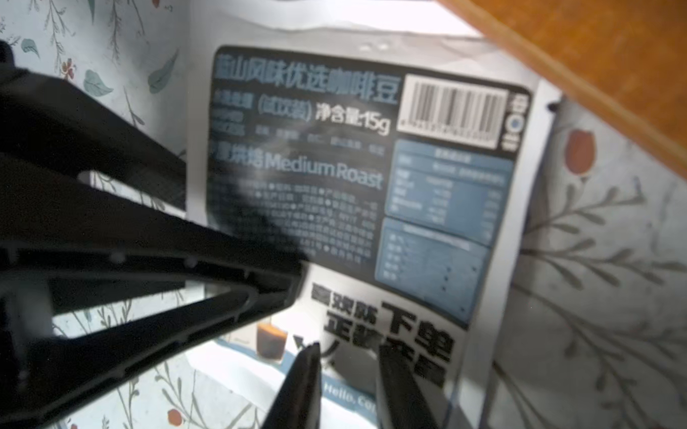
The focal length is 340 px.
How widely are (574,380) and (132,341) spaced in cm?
10.4

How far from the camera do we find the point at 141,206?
7.7 centimetres

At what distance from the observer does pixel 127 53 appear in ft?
0.54

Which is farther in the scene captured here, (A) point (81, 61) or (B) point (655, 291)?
(A) point (81, 61)

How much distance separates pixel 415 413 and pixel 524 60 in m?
0.07

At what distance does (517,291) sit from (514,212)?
20mm

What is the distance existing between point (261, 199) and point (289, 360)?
0.05m

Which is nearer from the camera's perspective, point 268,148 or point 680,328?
point 680,328

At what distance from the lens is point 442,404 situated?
0.309ft

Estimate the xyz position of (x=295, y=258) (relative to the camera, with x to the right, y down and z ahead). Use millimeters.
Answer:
(-14, 12, 102)

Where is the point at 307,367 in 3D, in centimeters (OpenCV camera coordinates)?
(-0.9, 3.5, 9.0)

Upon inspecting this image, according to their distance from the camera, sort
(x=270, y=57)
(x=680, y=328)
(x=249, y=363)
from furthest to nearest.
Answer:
(x=249, y=363)
(x=270, y=57)
(x=680, y=328)

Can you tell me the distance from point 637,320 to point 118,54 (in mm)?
221

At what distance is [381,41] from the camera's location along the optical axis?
0.263ft

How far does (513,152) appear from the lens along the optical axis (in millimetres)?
74

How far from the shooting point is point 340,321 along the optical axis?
0.10 meters

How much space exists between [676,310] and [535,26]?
0.199 feet

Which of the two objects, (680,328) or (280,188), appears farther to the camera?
(280,188)

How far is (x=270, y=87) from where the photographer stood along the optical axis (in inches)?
3.61

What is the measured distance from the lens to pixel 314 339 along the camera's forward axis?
0.11 metres

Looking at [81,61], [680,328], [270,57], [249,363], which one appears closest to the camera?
[680,328]

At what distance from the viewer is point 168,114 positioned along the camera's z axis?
150 mm

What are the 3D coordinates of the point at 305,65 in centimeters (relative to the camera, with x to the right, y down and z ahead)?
(-1.0, -3.7, 8.7)
